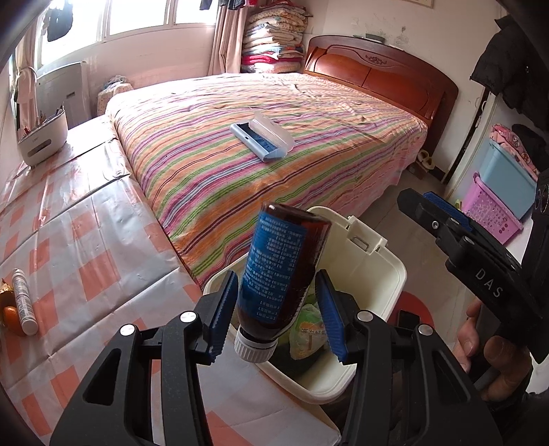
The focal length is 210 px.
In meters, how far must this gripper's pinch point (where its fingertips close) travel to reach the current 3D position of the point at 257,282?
0.030

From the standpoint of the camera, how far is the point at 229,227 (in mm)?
292

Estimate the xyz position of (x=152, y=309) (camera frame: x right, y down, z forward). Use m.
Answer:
(-0.123, 0.084, 0.174)

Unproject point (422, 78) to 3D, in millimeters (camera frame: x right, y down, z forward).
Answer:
(1337, -1341, 1203)

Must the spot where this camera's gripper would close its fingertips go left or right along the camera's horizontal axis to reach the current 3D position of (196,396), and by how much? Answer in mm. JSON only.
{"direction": "left", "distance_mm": 22}

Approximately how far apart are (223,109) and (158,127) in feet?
0.703

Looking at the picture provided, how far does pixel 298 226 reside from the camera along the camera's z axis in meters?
0.097

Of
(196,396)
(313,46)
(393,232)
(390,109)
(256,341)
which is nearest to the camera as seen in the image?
(196,396)

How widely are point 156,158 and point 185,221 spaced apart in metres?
0.197

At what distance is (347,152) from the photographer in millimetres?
501

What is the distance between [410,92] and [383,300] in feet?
6.573

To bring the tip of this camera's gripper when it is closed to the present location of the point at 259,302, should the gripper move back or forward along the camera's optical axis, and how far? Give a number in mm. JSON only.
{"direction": "back", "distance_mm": 29}

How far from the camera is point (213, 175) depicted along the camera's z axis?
32.4 cm

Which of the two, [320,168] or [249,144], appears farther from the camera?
[320,168]

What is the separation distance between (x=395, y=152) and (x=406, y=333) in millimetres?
945

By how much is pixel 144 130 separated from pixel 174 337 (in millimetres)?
597

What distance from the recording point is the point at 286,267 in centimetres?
10.0

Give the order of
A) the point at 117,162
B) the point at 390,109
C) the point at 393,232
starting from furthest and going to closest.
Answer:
the point at 390,109
the point at 393,232
the point at 117,162

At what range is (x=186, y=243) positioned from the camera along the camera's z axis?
10.56 inches

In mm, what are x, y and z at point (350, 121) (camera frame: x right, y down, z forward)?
(281, -391, 692)

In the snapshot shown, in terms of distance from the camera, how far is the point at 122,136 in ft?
1.659

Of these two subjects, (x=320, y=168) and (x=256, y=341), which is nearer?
(x=256, y=341)

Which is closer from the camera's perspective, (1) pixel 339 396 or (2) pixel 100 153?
(1) pixel 339 396

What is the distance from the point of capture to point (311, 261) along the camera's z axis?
4.06 inches

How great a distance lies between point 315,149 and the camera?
0.439 meters

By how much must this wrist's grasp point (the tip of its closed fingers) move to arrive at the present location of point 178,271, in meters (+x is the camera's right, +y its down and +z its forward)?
(-0.106, 0.015, 0.080)

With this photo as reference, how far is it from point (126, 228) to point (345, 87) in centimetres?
195.5
